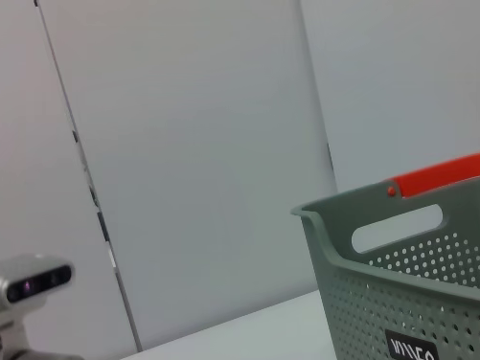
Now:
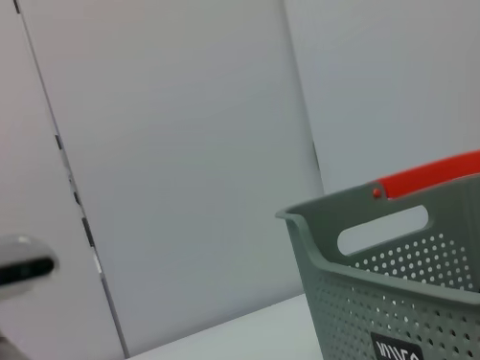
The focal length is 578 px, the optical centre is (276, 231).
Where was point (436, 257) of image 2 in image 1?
[450, 256]
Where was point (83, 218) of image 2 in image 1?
[99, 213]
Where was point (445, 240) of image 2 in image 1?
[458, 240]
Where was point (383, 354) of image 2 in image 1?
[397, 351]
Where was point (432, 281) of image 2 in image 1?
[446, 280]
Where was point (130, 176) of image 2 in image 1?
[146, 172]
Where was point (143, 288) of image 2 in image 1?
[156, 283]
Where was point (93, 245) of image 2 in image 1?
[108, 240]
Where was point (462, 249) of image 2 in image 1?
[475, 248]
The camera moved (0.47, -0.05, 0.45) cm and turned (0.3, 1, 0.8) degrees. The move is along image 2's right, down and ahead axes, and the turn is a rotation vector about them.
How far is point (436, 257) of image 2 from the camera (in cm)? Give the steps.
Match in image 1: (450, 256)
Lens distortion: small
Corrected for the turn = (450, 256) rotated by (-0.3, -1, -0.8) degrees = (439, 257)
Disparity in x = 439 − 436 = 3 px, too small to triangulate
Depth by eye ≈ 60.1 cm
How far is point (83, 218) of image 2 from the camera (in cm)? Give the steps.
Match in image 1: (99, 213)
Lens distortion: small
Corrected for the turn = (99, 213) rotated by (-0.3, -1, -0.8) degrees = (88, 218)
Disparity in x = 88 − 83 = 5 px, too small to triangulate
Depth by eye ≈ 83.6 cm
